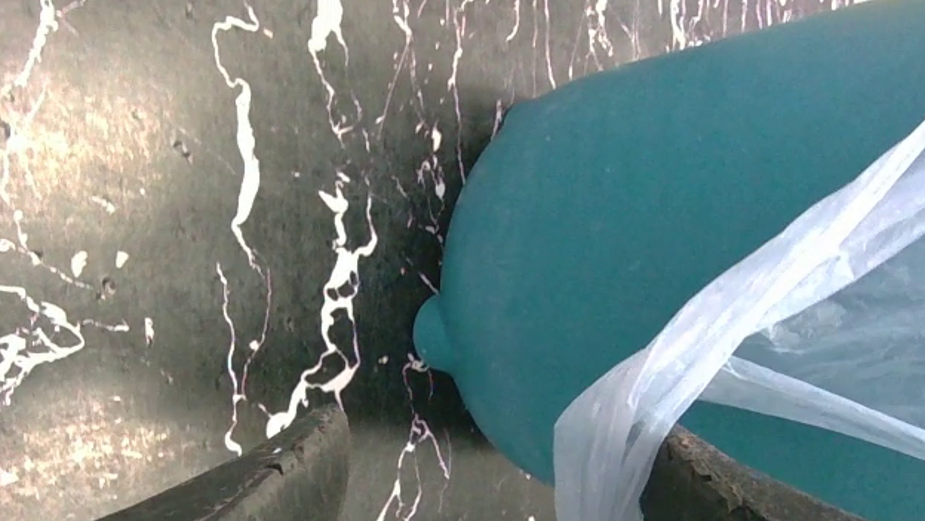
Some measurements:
### Estimate how far the round teal plastic bin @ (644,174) sits to the left or right of the gripper tips. In cm, please. Answer in JSON. Positive means right.
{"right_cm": 4.8}

### What about the thin translucent light-blue plastic bag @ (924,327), within 14 cm of the jaw tips? Answer in JSON.
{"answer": true}

### For this image, determine the depth of the round teal plastic bin. In cm, please. Answer in JSON.
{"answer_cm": 20.3}

